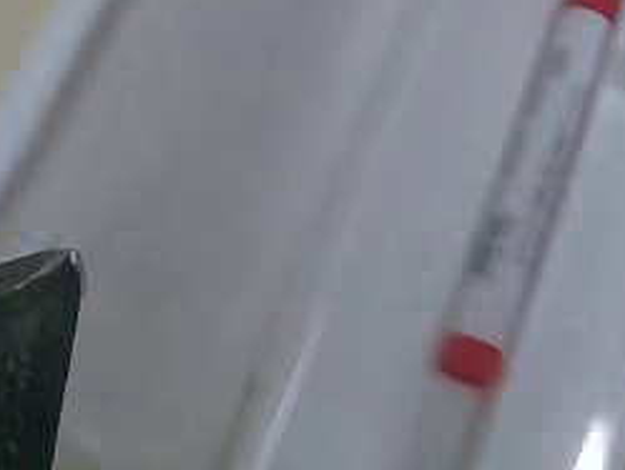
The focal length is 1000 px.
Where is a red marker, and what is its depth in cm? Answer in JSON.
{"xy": [533, 177], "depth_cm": 22.3}
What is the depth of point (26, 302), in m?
0.088
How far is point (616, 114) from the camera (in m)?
0.240
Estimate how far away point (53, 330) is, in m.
0.095
